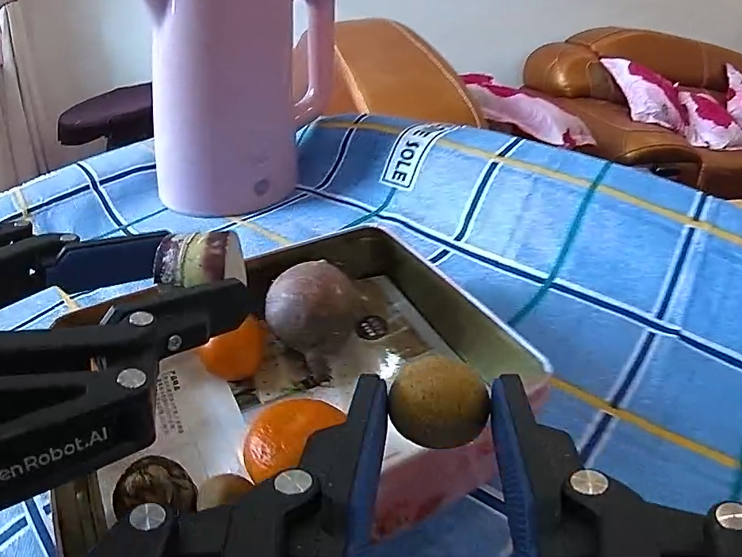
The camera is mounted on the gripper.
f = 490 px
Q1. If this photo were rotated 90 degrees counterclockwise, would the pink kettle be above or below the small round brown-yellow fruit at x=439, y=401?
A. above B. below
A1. B

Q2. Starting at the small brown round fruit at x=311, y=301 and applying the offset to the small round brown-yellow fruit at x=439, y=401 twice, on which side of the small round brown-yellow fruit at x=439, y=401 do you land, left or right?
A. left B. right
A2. B

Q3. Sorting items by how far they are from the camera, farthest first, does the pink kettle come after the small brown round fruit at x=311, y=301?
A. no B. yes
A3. A

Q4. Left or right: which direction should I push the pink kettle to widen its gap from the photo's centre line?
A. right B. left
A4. B

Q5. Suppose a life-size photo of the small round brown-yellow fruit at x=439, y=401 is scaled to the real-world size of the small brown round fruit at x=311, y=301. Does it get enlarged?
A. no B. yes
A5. B

